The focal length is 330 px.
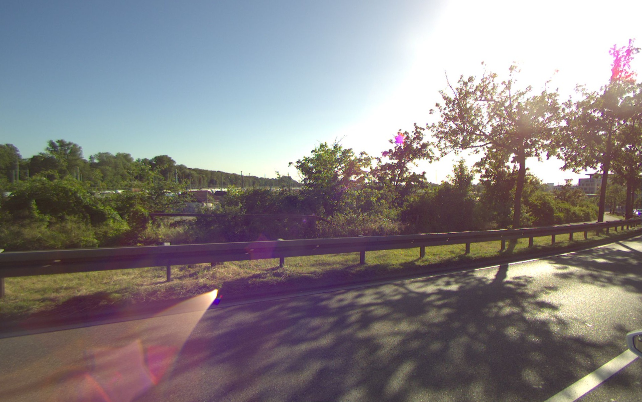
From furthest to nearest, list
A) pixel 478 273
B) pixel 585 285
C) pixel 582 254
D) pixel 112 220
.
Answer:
1. pixel 582 254
2. pixel 112 220
3. pixel 478 273
4. pixel 585 285

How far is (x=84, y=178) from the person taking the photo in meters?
8.89

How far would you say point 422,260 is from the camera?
766 cm

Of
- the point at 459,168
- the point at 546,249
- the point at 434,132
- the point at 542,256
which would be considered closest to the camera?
the point at 542,256

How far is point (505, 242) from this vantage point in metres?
11.7

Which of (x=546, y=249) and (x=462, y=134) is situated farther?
(x=462, y=134)

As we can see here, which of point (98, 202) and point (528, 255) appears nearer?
point (98, 202)

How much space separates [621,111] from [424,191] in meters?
10.8

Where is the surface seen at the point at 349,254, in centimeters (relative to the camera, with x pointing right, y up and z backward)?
(65, -120, -814)

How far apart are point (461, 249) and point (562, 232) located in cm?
799

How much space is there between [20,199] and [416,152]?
66.2 feet

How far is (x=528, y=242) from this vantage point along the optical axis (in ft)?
37.4

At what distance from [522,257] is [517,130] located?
16.3 feet

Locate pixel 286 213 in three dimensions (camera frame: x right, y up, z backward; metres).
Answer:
(-1.18, -0.32, -10.63)

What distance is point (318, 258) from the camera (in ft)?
24.4

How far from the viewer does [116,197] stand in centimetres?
948

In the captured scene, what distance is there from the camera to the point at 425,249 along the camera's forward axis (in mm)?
9331

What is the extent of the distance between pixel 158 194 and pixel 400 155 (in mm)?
15025

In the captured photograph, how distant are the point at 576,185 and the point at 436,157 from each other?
130 feet

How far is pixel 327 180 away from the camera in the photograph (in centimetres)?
1415

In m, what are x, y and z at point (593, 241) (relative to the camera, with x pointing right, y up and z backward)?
(11.17, -1.52, -13.61)

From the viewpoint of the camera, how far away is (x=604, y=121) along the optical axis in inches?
635
